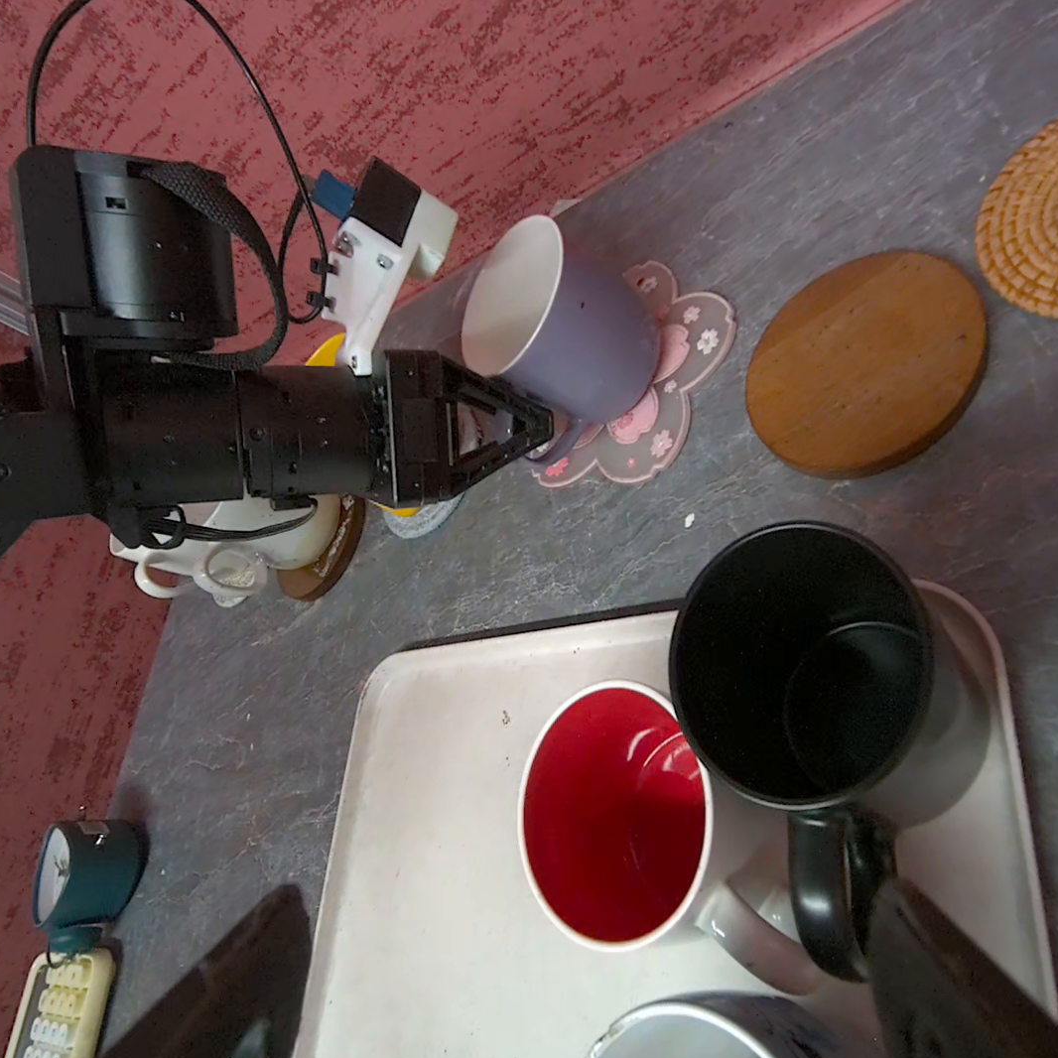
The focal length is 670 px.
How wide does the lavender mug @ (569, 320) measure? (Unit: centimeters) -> 7.7 cm.
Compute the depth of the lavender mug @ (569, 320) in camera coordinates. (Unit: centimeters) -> 33.8 cm.
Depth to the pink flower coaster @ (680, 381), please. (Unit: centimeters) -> 39.7 cm.
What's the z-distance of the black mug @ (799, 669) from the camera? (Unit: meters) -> 0.285 m.
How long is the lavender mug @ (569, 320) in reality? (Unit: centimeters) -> 12.0 cm.
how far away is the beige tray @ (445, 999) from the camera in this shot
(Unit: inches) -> 13.8 in.
